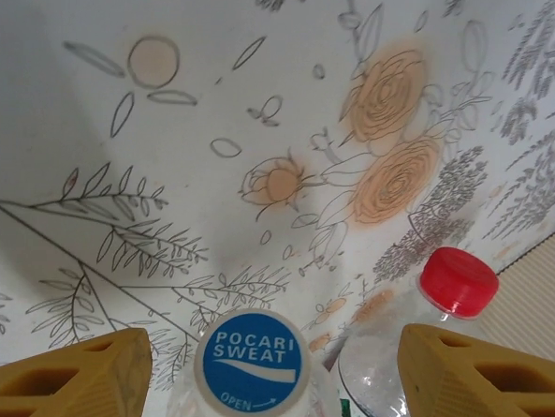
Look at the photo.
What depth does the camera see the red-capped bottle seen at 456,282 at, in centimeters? 16.7 cm
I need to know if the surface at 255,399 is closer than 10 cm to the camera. Yes
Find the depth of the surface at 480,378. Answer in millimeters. 65 mm
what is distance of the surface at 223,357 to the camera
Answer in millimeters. 91 mm
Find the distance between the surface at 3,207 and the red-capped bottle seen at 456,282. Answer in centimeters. 16.9 cm
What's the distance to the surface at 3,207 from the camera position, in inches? 2.6 in
